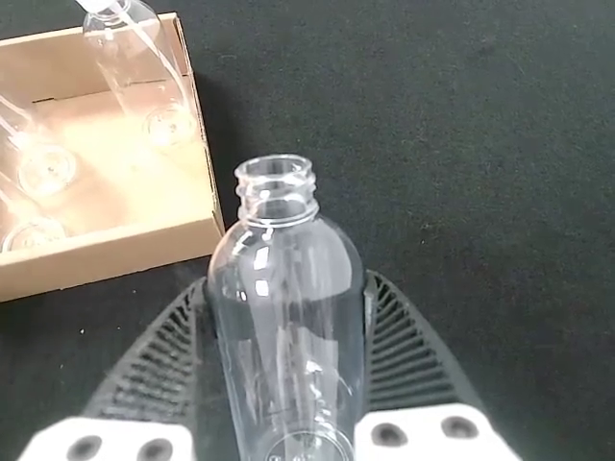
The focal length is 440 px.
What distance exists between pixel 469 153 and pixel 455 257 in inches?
3.01

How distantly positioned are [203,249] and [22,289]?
0.11 m

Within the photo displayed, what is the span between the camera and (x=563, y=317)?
250mm

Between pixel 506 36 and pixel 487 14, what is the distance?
0.03m

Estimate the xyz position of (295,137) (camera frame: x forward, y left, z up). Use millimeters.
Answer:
(303, 5, 62)

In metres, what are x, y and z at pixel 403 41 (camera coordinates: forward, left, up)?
(0.335, -0.077, 0.142)

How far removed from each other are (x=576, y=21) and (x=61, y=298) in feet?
1.37

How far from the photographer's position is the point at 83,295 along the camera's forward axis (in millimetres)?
262

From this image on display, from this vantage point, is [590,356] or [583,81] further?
[583,81]

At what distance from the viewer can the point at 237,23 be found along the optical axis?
1.136 feet

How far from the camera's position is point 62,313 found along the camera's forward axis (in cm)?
25.8

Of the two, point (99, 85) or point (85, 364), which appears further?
point (99, 85)

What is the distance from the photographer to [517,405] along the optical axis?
233 mm

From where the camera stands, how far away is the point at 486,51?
0.33 meters

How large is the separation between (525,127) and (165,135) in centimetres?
24.8

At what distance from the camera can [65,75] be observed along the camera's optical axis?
0.987ft

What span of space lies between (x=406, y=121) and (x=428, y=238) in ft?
0.29

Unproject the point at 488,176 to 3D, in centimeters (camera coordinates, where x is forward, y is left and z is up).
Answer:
(28.6, -12.2, 3.3)

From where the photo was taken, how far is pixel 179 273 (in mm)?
268

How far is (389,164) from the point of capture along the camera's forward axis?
0.29 metres

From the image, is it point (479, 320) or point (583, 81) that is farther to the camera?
point (583, 81)
